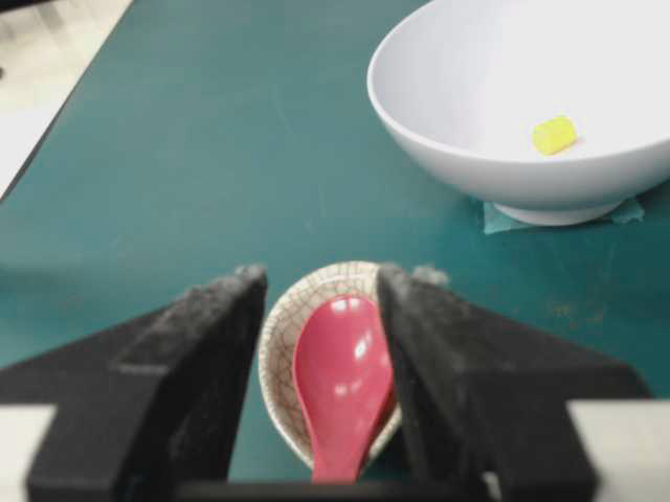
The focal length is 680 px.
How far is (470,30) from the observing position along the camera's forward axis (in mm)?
332

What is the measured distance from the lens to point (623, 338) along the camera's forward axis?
25.0 cm

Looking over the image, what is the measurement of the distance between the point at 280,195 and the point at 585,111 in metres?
0.158

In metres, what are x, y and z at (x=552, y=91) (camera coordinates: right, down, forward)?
(0.109, -0.084, 0.335)

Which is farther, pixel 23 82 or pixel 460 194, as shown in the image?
pixel 23 82

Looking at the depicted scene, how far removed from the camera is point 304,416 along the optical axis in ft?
0.800

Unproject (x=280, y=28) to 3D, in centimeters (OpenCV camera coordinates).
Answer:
(-3.9, -17.5, 50.9)

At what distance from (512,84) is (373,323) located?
0.529 ft

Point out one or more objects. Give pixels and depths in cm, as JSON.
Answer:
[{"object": "teal table mat", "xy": [209, 157], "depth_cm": 40.7}]

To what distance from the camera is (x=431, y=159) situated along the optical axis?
25.2 centimetres

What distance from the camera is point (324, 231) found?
0.334m

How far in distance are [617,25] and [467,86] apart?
7.5cm

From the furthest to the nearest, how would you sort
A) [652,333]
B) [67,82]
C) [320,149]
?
[67,82] → [320,149] → [652,333]

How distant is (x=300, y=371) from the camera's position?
24.6cm

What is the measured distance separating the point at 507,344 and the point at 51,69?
0.565 meters

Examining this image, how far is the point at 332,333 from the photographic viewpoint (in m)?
0.252

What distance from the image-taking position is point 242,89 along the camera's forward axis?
45.6 centimetres

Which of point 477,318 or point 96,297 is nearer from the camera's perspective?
point 477,318
